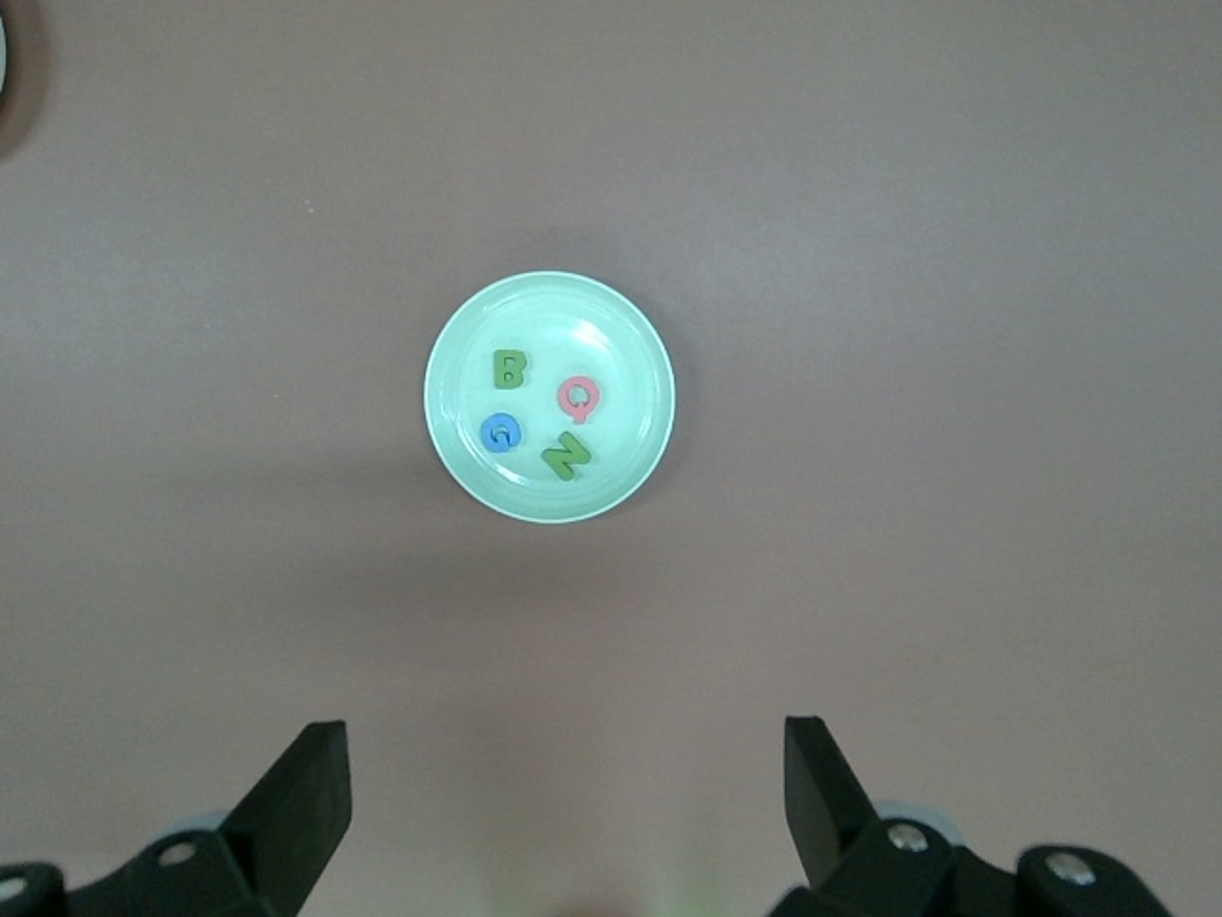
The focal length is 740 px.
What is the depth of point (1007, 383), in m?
0.594
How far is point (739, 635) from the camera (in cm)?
63.3
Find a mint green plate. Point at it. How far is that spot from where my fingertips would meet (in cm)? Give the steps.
Where the fingertips would meet: pixel (566, 730), depth ≈ 16.4 cm
Mint green plate: pixel (548, 377), depth ≈ 60.2 cm
Ahead = object depth − fingertip depth = 60.2 − 16.4 = 43.8 cm
Right of the fingertips ≈ -4.3 cm
Down from the fingertips ≈ -12.8 cm
Distance = √(ahead² + right² + down²) = √(43.8² + (-4.3)² + (-12.8)²) = 45.8 cm
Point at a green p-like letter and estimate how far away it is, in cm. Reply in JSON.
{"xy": [506, 362], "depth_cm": 59.9}
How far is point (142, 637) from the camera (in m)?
0.649
